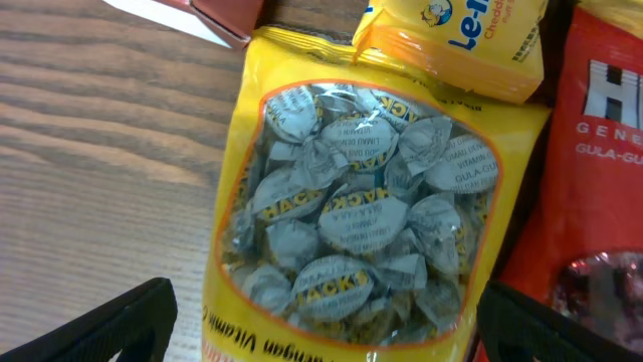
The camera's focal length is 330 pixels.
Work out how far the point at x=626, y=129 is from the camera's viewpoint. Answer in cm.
I'd say 9.9 centimetres.

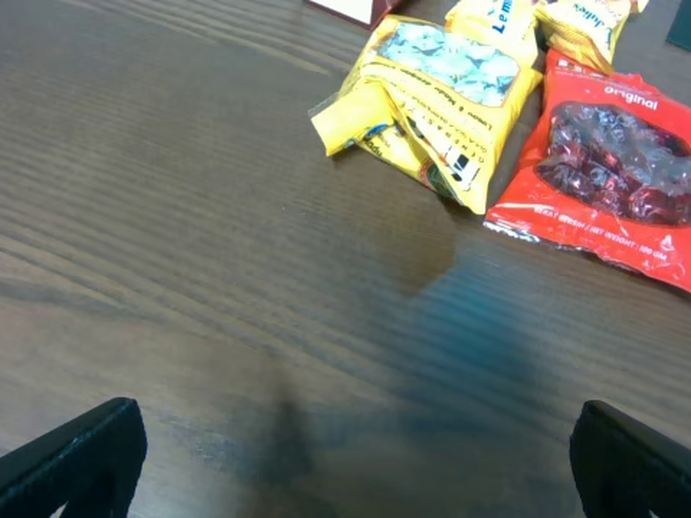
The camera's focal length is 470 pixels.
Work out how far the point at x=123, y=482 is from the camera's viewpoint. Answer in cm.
I'd say 8.9 centimetres.

